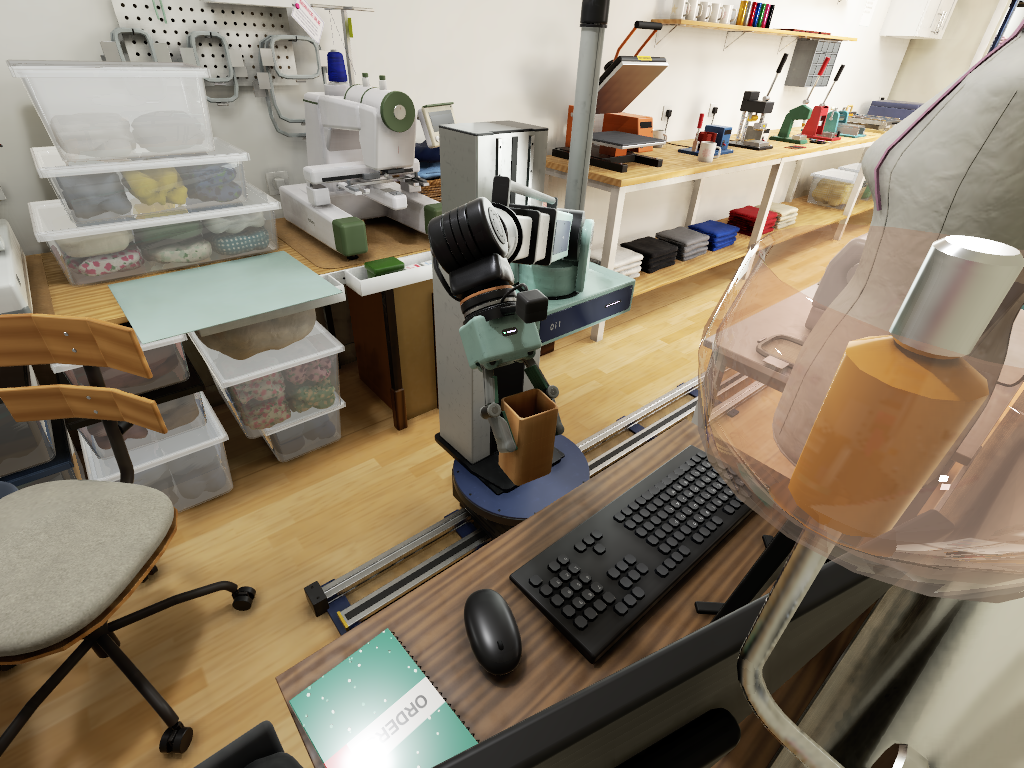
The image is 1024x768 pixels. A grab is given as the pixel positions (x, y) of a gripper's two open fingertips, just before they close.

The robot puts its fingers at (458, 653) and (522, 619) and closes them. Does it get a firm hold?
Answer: Yes

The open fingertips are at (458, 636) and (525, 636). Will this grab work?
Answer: Yes

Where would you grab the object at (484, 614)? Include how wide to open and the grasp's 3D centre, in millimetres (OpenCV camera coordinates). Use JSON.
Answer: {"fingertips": [[459, 646], [522, 625]], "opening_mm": 81, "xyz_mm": [-25, 311, 633]}

